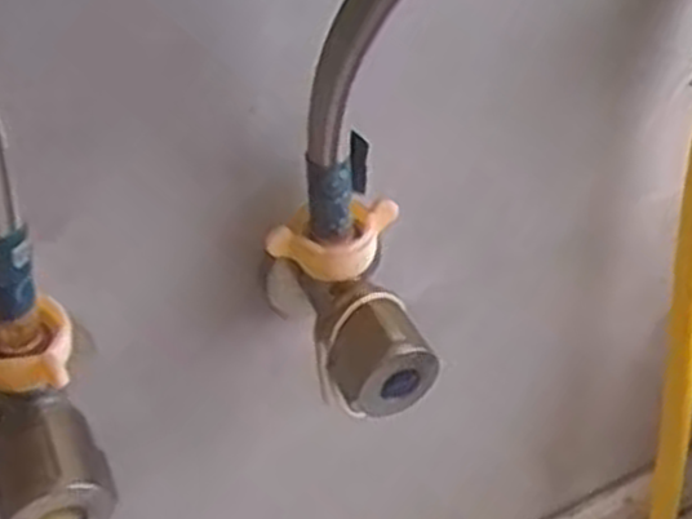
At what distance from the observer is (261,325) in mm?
419

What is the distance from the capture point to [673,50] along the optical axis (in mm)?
409

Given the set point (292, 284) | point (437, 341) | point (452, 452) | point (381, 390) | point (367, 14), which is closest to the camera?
point (367, 14)

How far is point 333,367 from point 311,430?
0.124m

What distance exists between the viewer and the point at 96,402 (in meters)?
0.402

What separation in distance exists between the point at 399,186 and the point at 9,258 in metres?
0.146

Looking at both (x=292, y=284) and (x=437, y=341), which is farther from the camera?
(x=437, y=341)

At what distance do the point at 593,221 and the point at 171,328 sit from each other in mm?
191

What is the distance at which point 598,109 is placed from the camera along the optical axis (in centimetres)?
40.8

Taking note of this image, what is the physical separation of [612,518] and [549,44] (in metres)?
0.379

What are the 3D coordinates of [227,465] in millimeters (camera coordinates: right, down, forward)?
(-51, 91, 471)

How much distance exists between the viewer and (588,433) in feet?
1.914

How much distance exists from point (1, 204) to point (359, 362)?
12.7 cm

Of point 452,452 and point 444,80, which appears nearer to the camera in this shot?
point 444,80

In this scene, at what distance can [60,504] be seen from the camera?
1.043 feet

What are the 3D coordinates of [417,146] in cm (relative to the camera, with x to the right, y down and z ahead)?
(2.7, -4.2, 37.7)

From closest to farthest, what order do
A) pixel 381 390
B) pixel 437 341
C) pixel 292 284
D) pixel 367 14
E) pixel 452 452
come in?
1. pixel 367 14
2. pixel 381 390
3. pixel 292 284
4. pixel 437 341
5. pixel 452 452

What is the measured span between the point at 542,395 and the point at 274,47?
278 millimetres

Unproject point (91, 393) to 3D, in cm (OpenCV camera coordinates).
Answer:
(-9.3, 4.9, 39.7)

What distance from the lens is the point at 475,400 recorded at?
0.511m

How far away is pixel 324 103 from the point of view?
309mm

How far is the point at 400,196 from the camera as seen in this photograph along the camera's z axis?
1.284 feet
